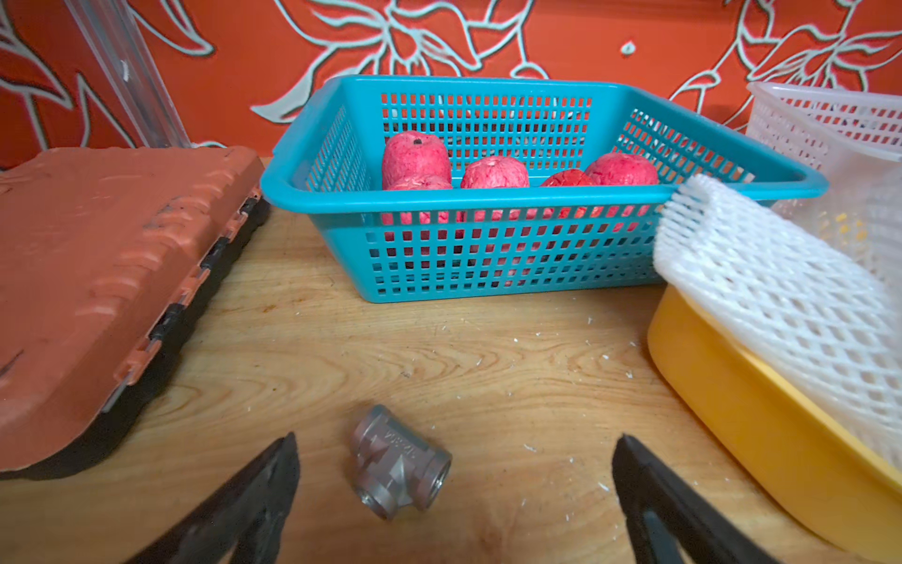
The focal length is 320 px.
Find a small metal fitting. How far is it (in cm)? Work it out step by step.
Location: (402, 474)
Endpoints: (353, 440), (434, 499)
Apparent size = √((434 − 353)² + (499 − 440)²) = 100 px
Physical size ≈ 4.6 cm
Distance from the camera = focal length × physical size / apparent size = 320 × 4.6 / 100 = 14.7 cm
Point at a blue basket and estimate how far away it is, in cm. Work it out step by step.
Location: (446, 243)
Endpoints: (262, 187), (819, 195)
Apparent size = √((819 − 262)² + (195 − 187)²) = 557 px
Physical size ≈ 31.9 cm
Distance from the camera = focal length × physical size / apparent size = 320 × 31.9 / 557 = 18.3 cm
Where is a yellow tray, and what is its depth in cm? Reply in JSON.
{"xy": [825, 476], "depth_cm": 13.3}
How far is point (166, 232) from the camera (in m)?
0.205
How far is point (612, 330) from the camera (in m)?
0.239
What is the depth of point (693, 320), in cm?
17.4
